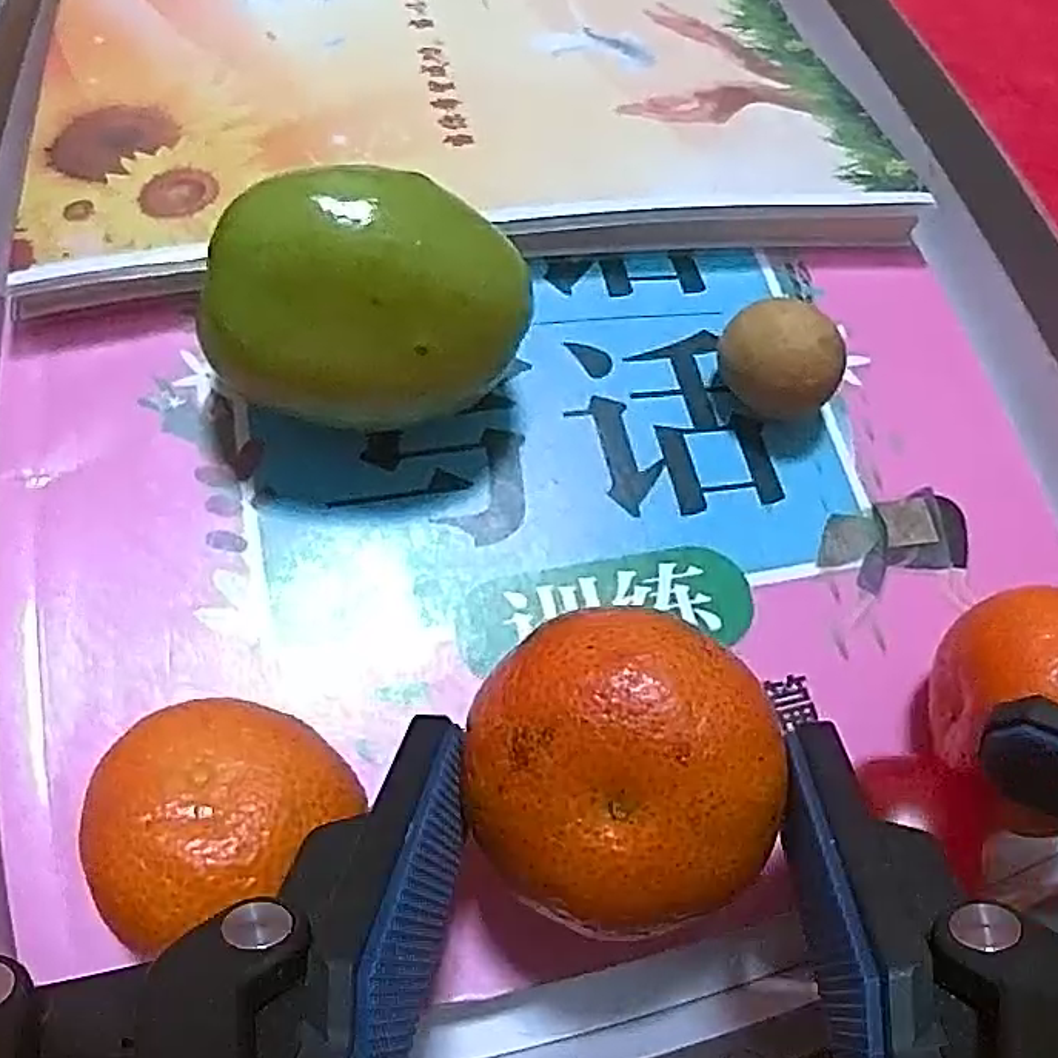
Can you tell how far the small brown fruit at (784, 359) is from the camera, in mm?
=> 170 mm.
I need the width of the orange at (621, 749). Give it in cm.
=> 3.8 cm.
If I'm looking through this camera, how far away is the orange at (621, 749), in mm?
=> 102 mm.
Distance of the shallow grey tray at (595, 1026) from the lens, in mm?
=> 125 mm.
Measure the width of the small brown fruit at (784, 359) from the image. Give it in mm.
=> 24 mm.
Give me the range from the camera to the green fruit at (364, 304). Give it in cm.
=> 13.3 cm.
